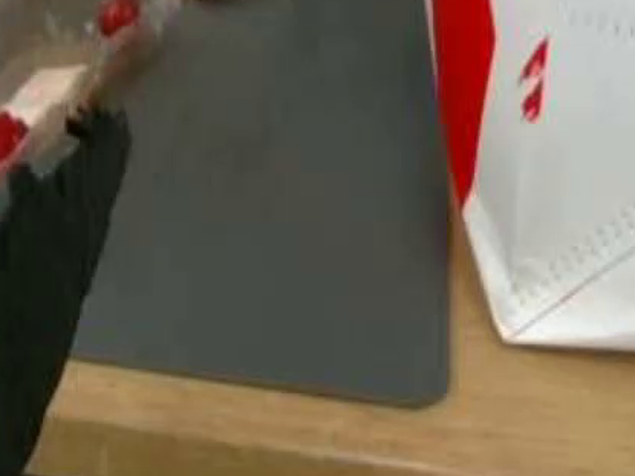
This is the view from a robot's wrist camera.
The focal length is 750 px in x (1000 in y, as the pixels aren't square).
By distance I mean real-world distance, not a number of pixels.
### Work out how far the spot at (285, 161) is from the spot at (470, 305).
The distance is about 12.5 cm.

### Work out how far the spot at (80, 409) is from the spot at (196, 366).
The distance is about 4.0 cm.

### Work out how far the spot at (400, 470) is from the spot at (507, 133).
The distance is about 9.6 cm.

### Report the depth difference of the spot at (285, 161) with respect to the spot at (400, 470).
The spot at (285, 161) is 13.5 cm farther back.

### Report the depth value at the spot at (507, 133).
About 26.5 cm from the camera.

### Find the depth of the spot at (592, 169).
Depth: 25.3 cm.

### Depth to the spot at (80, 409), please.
About 26.8 cm from the camera.

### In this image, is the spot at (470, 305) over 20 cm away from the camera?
yep

